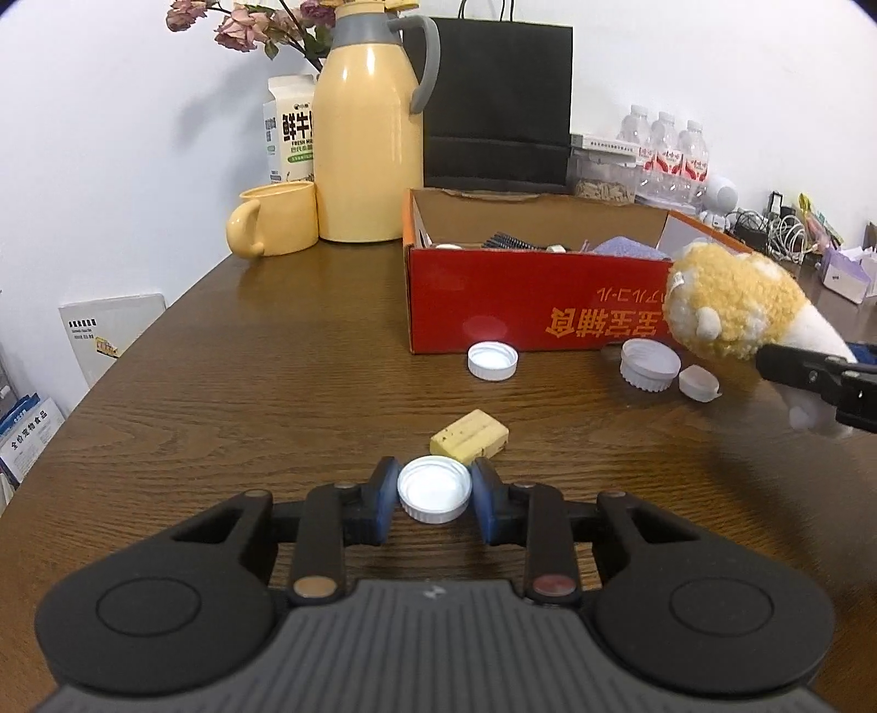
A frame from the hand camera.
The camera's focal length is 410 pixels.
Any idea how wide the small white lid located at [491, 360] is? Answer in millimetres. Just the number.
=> 30
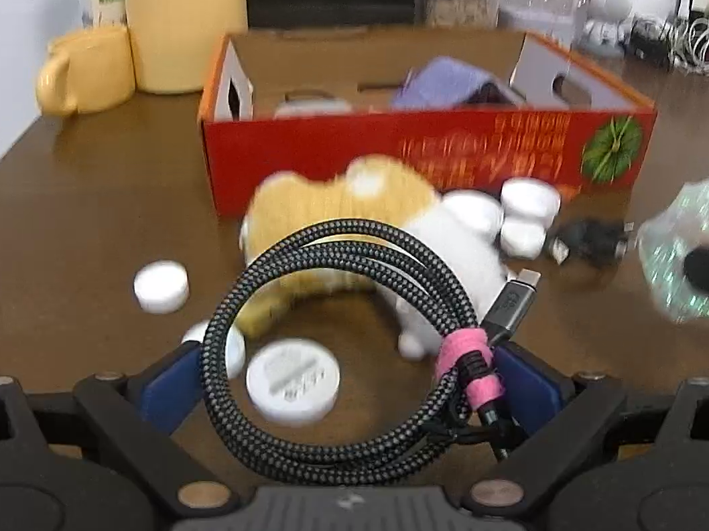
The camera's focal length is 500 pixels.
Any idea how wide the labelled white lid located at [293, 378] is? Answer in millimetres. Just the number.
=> 40
